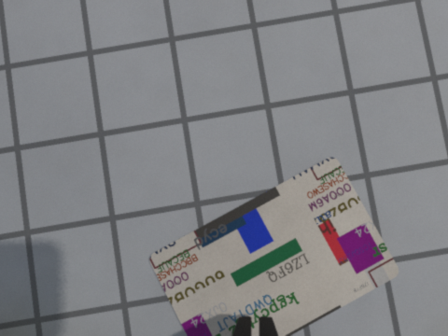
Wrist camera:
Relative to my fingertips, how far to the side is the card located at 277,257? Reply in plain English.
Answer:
0.9cm right.
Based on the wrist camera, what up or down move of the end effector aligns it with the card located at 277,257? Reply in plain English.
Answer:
Looks like 1.9cm up.
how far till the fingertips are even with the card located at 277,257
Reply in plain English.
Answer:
1.4cm.
